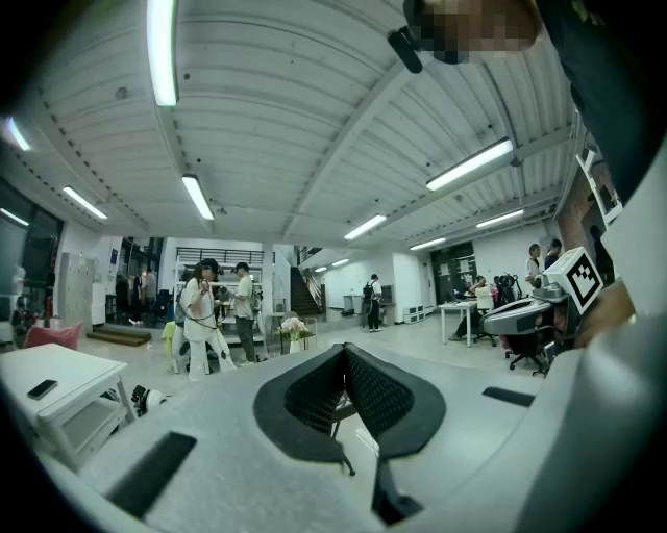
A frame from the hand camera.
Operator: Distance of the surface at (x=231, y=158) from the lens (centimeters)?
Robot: 156.1cm
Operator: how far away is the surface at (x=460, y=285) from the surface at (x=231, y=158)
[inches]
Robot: 288.2in
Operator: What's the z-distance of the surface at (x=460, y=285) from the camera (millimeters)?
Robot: 5150mm
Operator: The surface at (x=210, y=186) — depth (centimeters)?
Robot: 195.1cm
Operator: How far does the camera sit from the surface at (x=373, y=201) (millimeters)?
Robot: 2939mm
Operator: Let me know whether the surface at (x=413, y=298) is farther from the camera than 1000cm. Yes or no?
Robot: no
